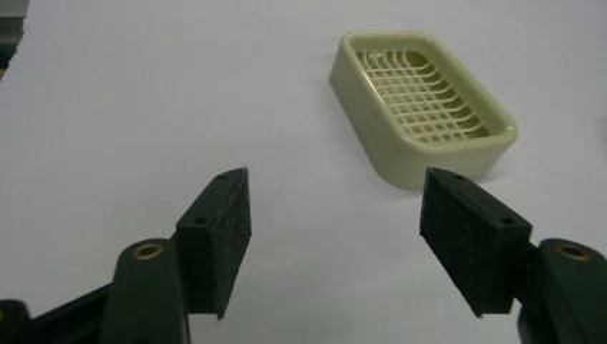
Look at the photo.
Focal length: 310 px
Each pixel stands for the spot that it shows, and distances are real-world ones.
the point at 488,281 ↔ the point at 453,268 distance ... 1.4 cm
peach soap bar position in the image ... No peach soap bar in this image
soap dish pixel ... 421,108
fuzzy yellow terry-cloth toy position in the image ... Can't see any fuzzy yellow terry-cloth toy
